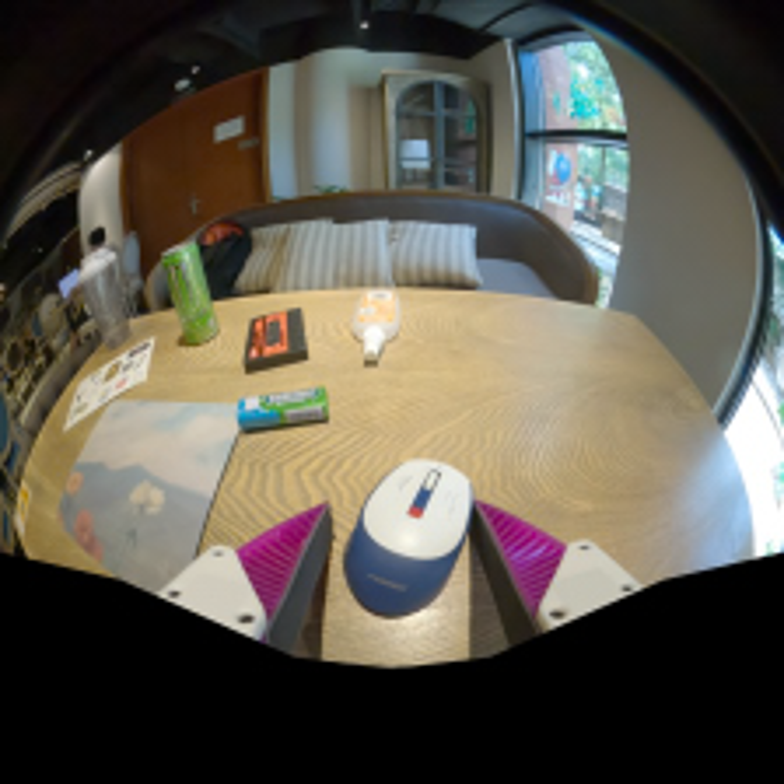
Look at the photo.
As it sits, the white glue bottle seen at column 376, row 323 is 2.6 centimeters tall.
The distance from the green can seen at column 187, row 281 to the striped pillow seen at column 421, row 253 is 89.6 centimeters.
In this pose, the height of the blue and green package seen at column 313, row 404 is 2.3 centimeters.
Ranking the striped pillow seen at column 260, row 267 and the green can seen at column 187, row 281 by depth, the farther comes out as the striped pillow.
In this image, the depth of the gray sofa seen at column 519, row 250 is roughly 119.6 centimeters.
